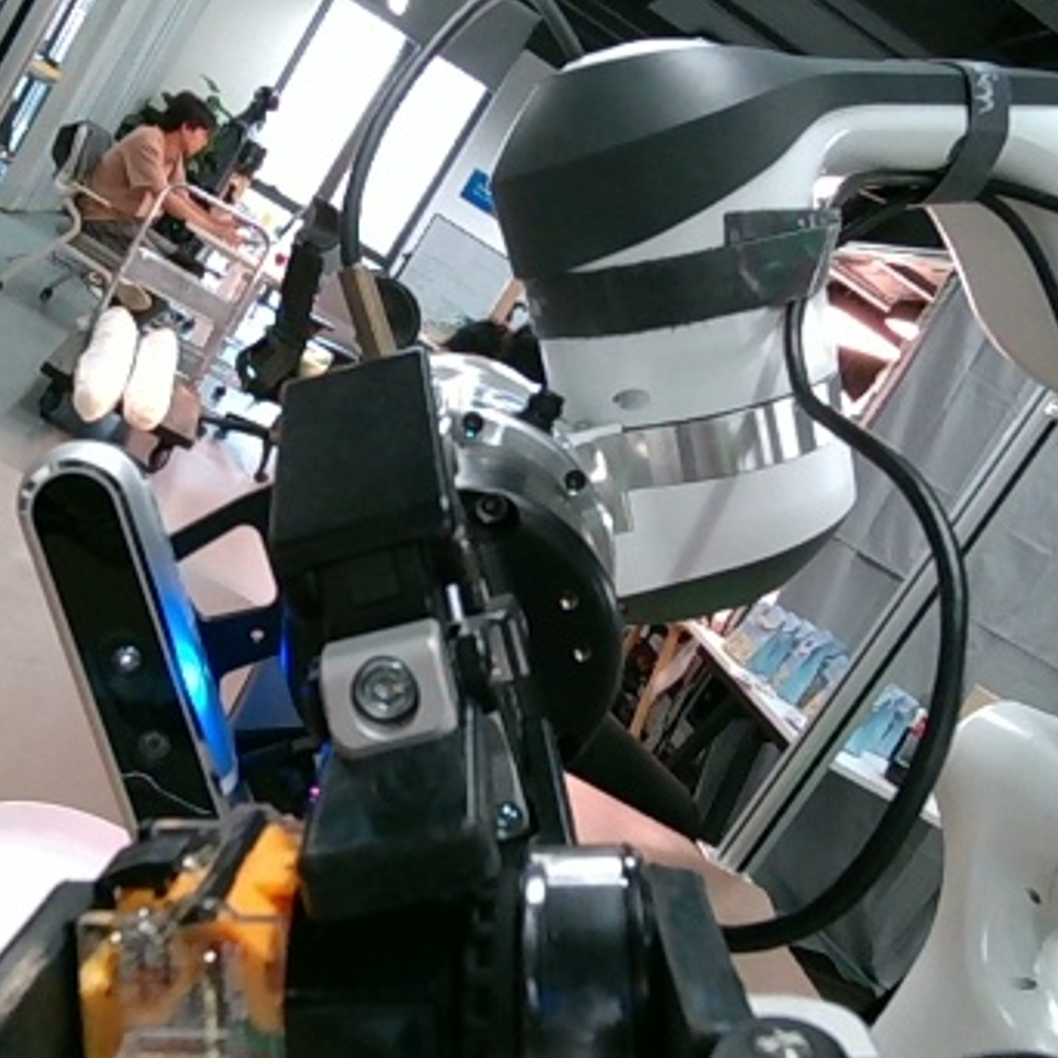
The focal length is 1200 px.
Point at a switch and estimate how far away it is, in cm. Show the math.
Pixel: (193, 1031)
Endpoints: (78, 997), (282, 1006)
Size in pixels = √((282 − 78)² + (1006 − 997)²) = 204 px
Actual size ≈ 2.3 cm
Depth = focal length × actual size / size in pixels = 1200 × 2.3 / 204 = 13.5 cm
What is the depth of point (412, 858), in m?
0.13
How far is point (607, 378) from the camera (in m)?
0.42
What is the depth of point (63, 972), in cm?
13.8
